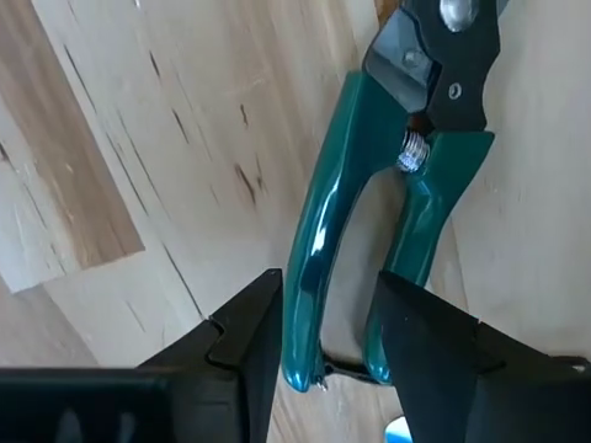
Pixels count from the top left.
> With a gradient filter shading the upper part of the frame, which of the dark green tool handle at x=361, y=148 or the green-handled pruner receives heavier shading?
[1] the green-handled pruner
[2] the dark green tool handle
[1]
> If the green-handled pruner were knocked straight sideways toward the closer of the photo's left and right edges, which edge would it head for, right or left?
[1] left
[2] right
[2]
